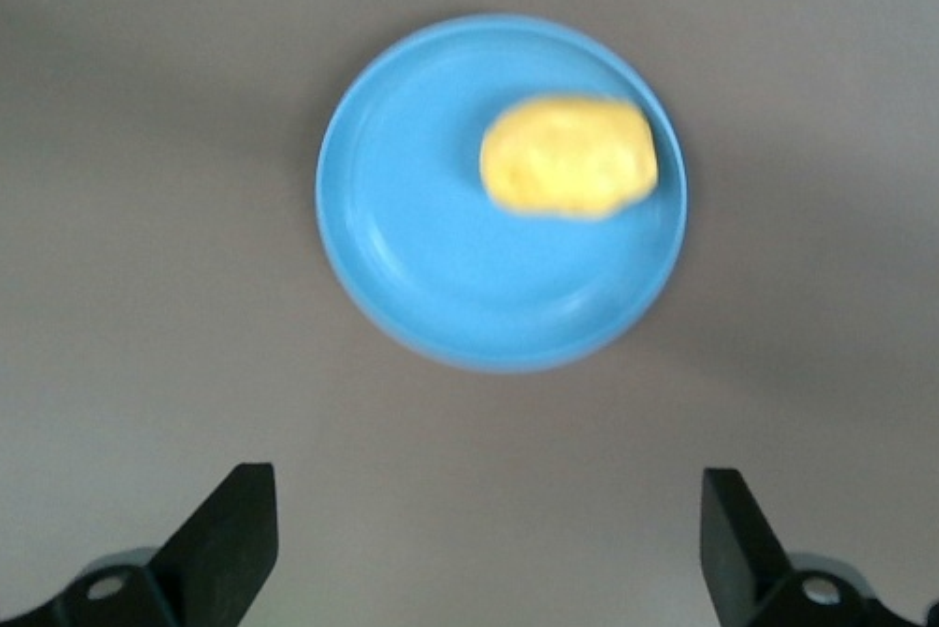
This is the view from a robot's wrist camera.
**Looking at this photo, which direction (right or left) should the gripper shift to line up with the blue plate at pixel (483, 287)?
1: right 2: left**
2: left

**Is rightward gripper motion going to take it away from the potato?
1: Yes 2: No**
2: No

**Which vertical direction, in this photo, should the gripper move to put distance between itself and the potato?
1: down 2: up**
1: down

**Can you tell me whether moving the gripper 11 cm forward would bring its fingertips beyond the potato?
1: Yes 2: No**
2: No

**Does forward motion of 40 cm put the gripper's fingertips on the far side of the point level with the blue plate at pixel (483, 287)?
1: No 2: Yes**
2: Yes

**Quick one: in the image, is the potato down or up from the blue plate at pixel (483, 287)?
1: up 2: down**
1: up

